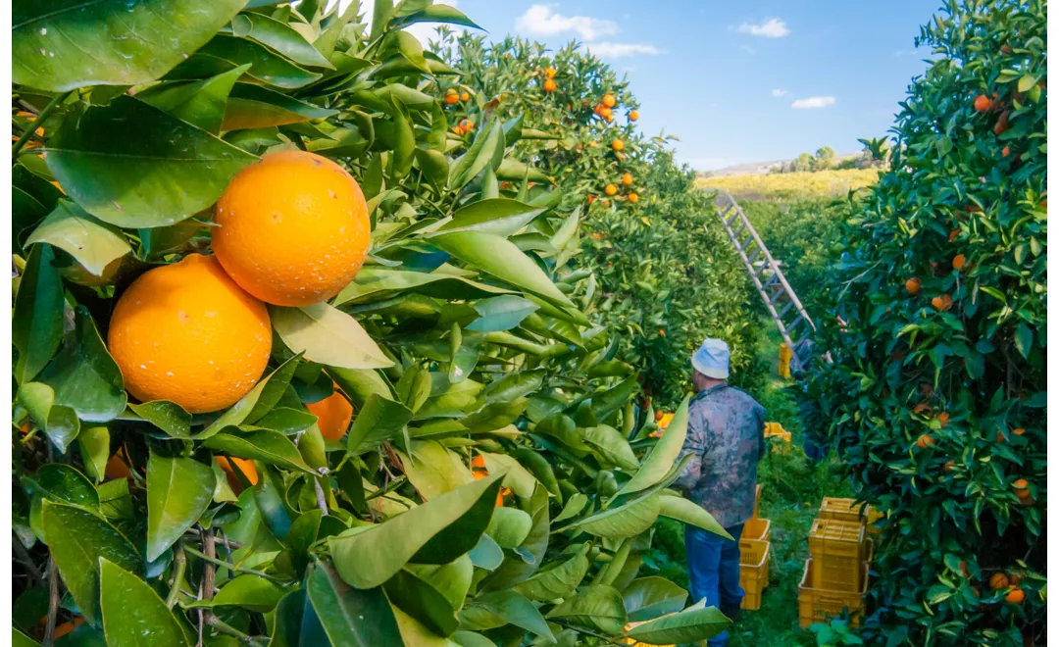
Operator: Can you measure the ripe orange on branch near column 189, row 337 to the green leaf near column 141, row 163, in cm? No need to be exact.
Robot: 9 centimetres
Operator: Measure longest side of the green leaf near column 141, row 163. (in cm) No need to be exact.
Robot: 10 centimetres
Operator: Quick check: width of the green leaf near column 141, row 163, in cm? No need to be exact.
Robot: 6 centimetres
